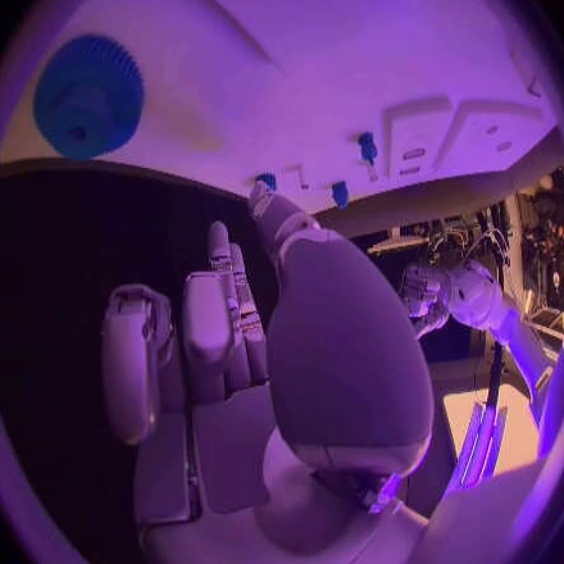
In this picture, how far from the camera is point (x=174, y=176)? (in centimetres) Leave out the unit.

12.9

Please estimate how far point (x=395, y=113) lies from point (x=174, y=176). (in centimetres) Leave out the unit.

18.5

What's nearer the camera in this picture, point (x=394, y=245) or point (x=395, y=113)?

point (x=395, y=113)

